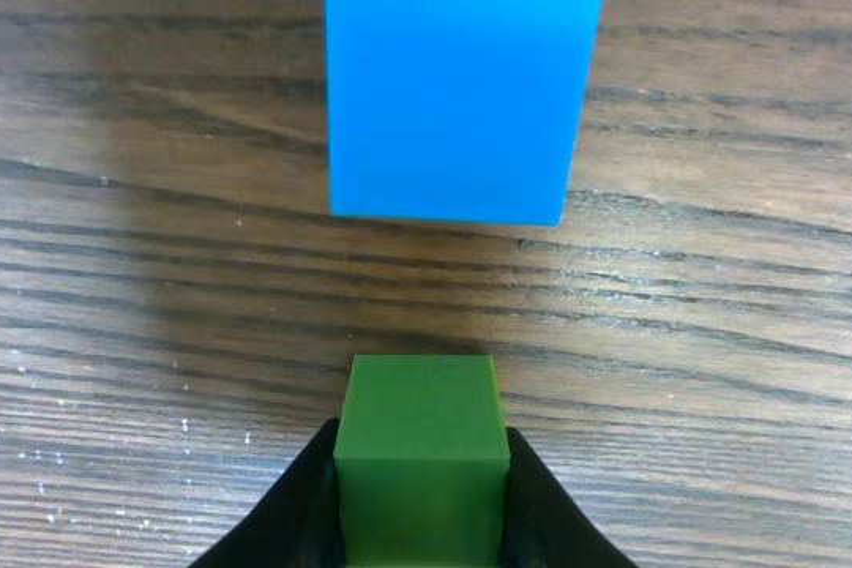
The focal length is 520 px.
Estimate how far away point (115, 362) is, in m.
0.102
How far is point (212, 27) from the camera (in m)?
0.075
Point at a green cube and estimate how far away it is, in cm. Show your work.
Position in the image: (423, 444)
Edge pixels: (336, 460), (508, 460)
Size in the image = 508 - 336 = 172 px
True size ~ 2.5 cm
Depth = focal length * true size / size in the image = 520 * 2.5 / 172 = 7.6 cm
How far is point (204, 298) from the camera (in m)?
0.095
